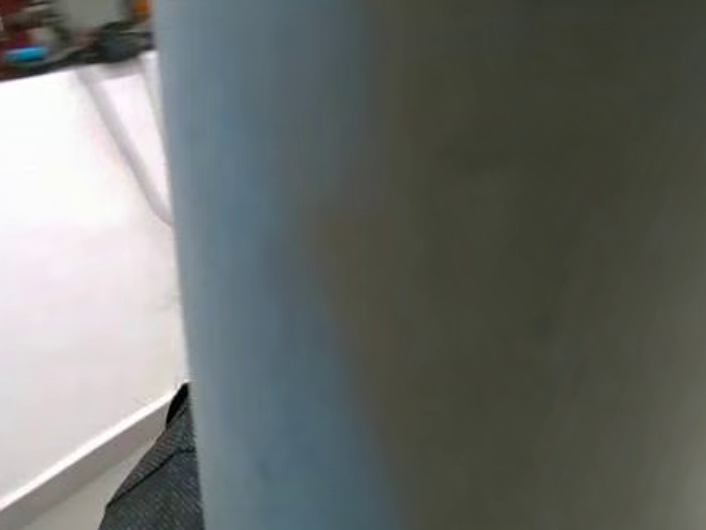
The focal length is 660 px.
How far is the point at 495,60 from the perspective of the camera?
45 mm

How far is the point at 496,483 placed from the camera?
52 millimetres

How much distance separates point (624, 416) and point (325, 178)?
0.095 feet

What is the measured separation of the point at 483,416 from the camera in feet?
0.165

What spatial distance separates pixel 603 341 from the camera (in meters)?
0.049

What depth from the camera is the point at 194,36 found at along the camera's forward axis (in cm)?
4.9

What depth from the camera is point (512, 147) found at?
46mm

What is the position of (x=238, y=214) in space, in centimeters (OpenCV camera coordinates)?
(-0.9, -0.4, 5.1)

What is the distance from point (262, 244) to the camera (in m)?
0.051

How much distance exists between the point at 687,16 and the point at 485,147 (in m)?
0.016

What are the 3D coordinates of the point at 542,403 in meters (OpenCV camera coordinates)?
(0.014, 0.011, 0.050)

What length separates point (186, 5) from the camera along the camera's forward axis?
0.049 metres

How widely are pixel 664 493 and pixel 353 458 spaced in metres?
0.025

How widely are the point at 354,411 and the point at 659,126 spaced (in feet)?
0.100

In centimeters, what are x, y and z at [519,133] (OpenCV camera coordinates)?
(1.1, -0.9, 4.6)

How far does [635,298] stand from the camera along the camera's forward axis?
48 millimetres

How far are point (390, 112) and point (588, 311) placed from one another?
0.020 meters
